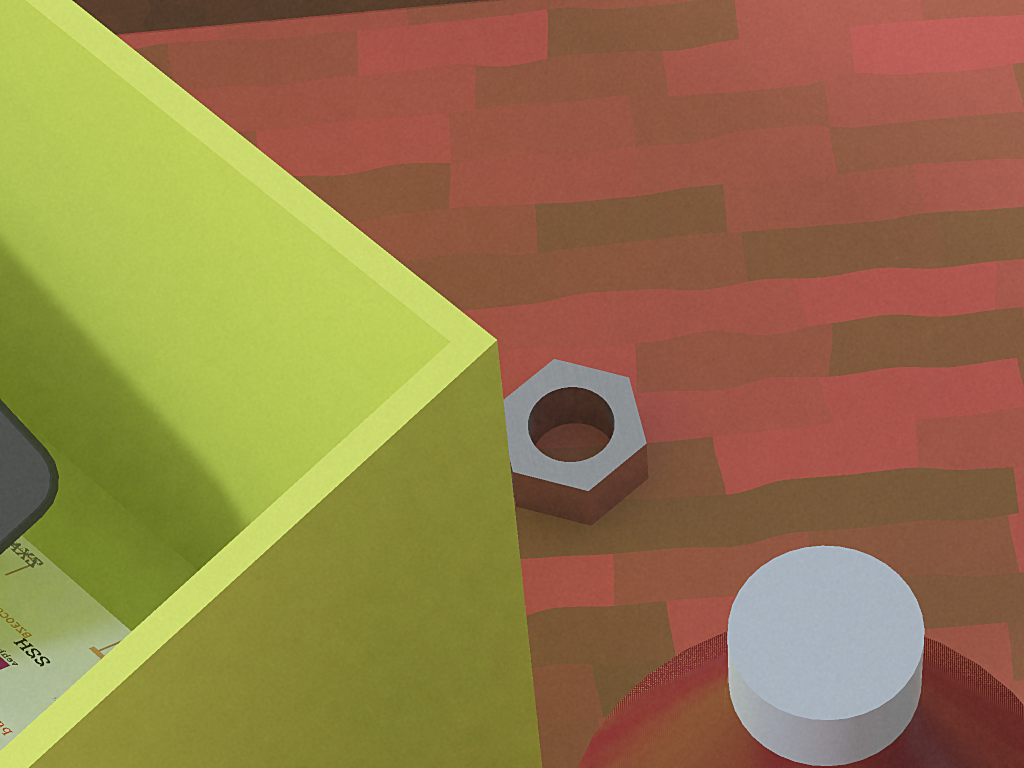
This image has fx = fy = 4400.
(1) Looking at this photo, what's the depth of the nut @ <591, 476>?
(a) 410.7 centimeters
(b) 51.3 centimeters
(c) 102.6 centimeters
(d) 205.2 centimeters
Solution: c
(2) Which is the closer of the two, the surface at <667, 703> or the surface at <867, 80>?
(a) the surface at <867, 80>
(b) the surface at <667, 703>
Solution: b
(3) whether the surface at <369, 438> is farther from the viewer than the surface at <708, 93>
(a) No
(b) Yes
Solution: a
(4) From the camera's viewpoint, is the surface at <841, 16> closer in than the surface at <472, 686>?
(a) No
(b) Yes
Solution: a
(5) How far off is the surface at <708, 93> from the surface at <995, 636>?
(a) 26.4 centimeters
(b) 16.7 centimeters
(c) 10.5 centimeters
Solution: b
(6) Compute the depth of the surface at <995, 636> in camera coordinates.
(a) 726.7 centimeters
(b) 101.8 centimeters
(c) 196.0 centimeters
(d) 377.4 centimeters
Solution: b
